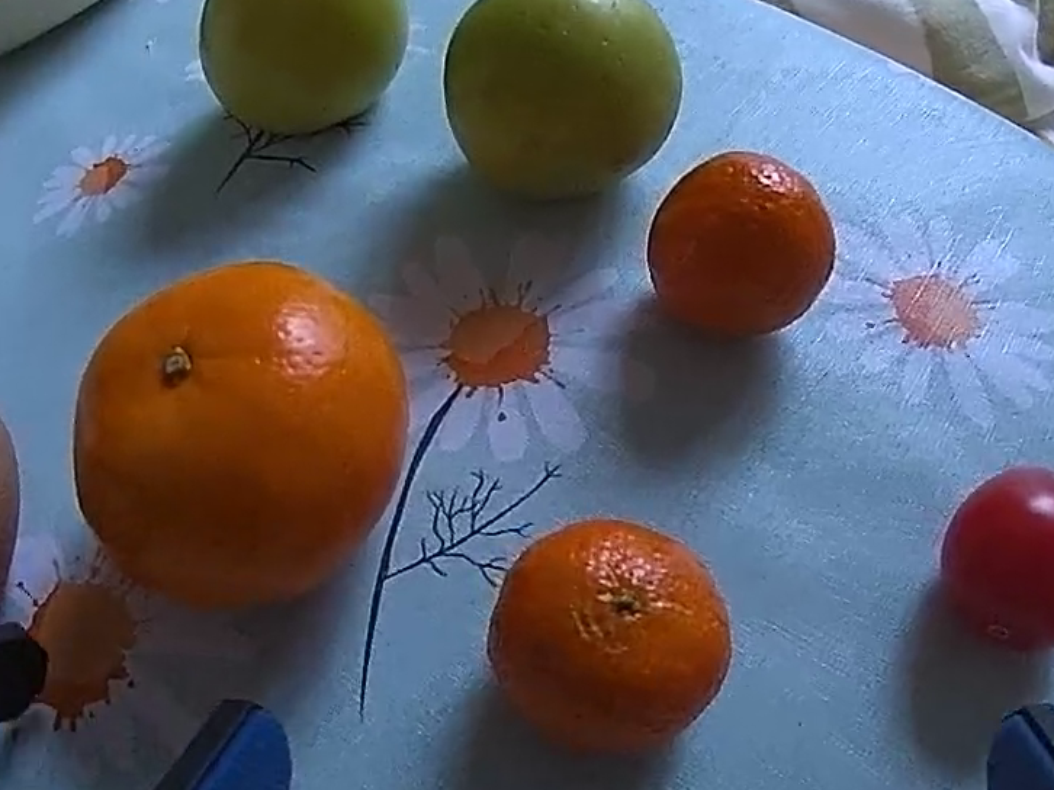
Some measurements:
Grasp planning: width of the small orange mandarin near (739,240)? 36 millimeters
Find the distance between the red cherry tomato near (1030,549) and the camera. 138 millimeters
